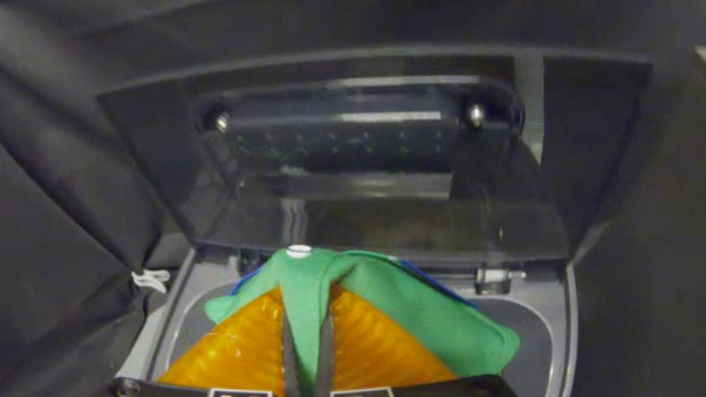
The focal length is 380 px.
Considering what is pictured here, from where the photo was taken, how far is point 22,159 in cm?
62.0

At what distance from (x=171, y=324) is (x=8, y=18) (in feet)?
2.188

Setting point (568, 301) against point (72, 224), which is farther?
point (72, 224)

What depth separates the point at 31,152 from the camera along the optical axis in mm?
639

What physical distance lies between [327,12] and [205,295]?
0.417 meters

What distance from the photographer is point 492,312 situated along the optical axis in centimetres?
28.9

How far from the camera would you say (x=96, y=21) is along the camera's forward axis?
42.6cm

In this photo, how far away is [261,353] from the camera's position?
0.327 ft

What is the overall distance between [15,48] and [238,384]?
79.1 cm

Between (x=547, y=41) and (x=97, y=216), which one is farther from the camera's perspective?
(x=97, y=216)

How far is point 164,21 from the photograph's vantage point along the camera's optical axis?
1.450 ft

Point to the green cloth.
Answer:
(418, 302)

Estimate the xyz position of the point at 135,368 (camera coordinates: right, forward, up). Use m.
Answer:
(-0.194, 0.279, -0.198)

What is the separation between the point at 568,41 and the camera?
458 mm

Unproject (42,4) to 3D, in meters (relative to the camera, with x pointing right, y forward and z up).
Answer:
(-0.508, 0.373, 0.340)

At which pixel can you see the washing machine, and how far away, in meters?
(559, 367), 0.242 meters

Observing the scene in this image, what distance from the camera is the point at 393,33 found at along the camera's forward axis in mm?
467

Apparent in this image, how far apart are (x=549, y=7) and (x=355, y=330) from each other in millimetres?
536

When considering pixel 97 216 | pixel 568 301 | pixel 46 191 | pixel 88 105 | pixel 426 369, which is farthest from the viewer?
pixel 97 216
